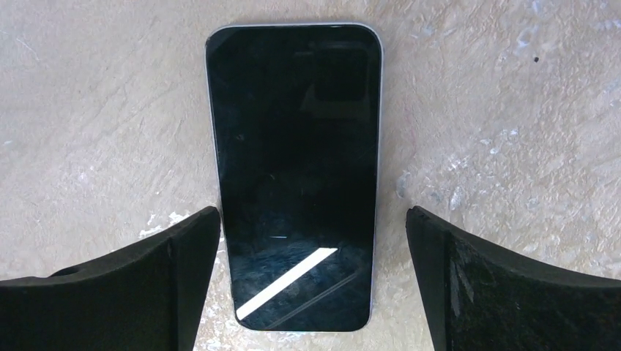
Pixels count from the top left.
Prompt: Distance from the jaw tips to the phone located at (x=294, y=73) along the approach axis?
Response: 3.6 cm

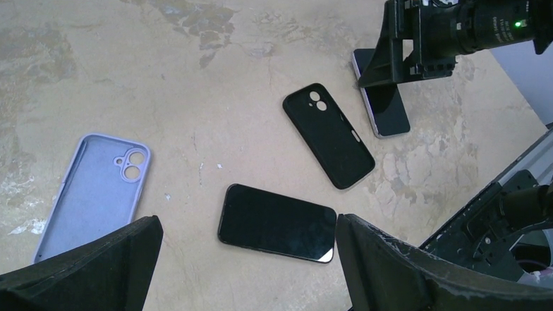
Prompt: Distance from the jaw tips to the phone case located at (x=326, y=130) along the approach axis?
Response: 24.9 cm

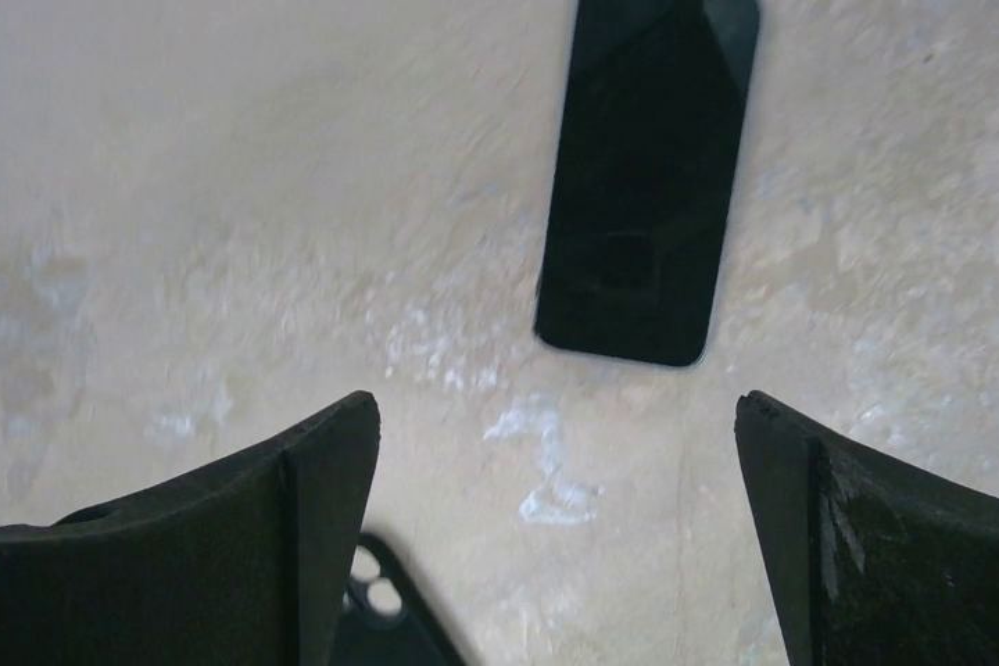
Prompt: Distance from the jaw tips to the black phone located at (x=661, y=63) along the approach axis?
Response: 14.9 cm

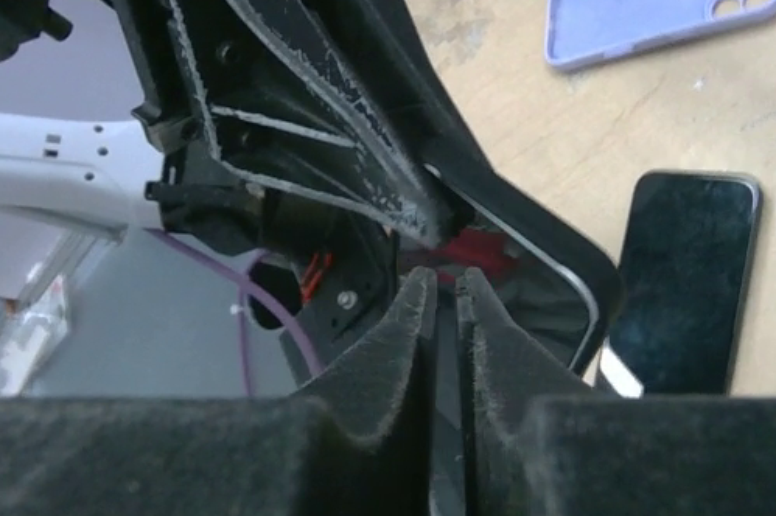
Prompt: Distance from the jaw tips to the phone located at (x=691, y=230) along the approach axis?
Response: 13.6 cm

